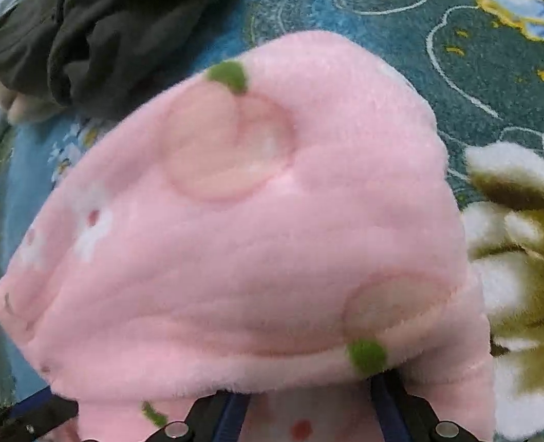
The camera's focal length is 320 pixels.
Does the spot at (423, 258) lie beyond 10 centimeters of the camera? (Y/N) N
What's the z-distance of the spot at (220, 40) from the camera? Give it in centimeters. 22.5 centimeters
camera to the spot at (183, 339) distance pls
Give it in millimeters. 99 millimeters
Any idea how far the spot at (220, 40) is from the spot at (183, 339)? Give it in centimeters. 22.5 centimeters
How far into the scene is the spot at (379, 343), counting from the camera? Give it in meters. 0.079 meters
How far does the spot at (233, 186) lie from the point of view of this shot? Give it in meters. 0.098 meters
